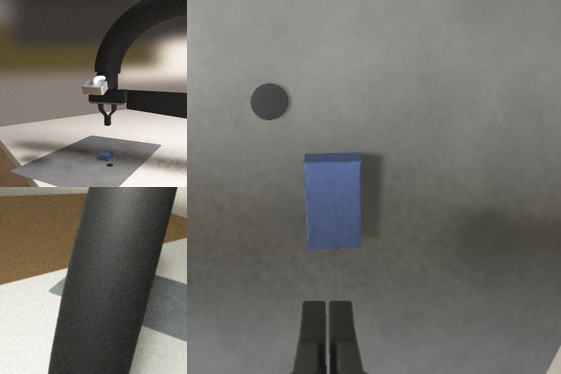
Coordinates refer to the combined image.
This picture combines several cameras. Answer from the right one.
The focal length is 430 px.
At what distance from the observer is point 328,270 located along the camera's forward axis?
0.242 metres

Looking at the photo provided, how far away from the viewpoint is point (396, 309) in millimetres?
258

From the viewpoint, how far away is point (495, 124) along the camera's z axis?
8.84 inches

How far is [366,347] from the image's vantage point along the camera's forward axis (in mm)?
266

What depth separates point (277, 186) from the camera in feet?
0.722

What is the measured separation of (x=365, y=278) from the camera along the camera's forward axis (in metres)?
0.247

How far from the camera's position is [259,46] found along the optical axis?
7.64 inches

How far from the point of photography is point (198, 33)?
0.187 m
